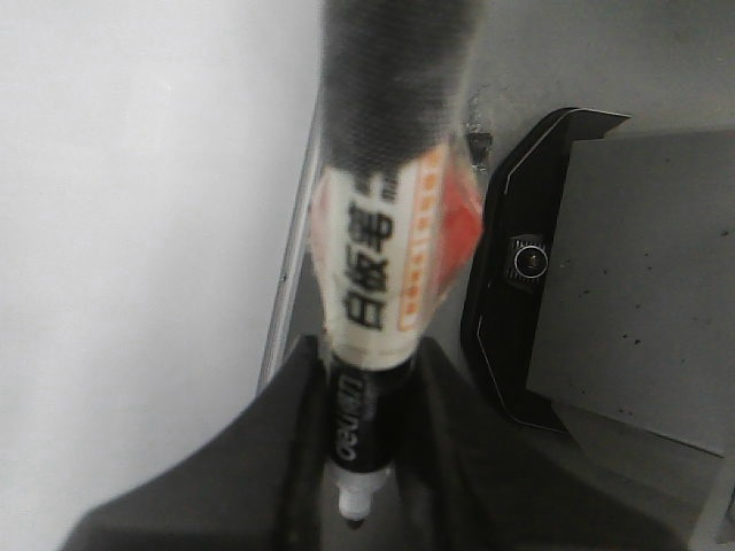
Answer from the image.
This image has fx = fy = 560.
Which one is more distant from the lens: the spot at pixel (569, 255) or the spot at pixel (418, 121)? the spot at pixel (569, 255)
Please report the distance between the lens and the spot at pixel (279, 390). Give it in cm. 9.7 centimetres
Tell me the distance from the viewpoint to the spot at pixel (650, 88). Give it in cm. 104.5 centimetres
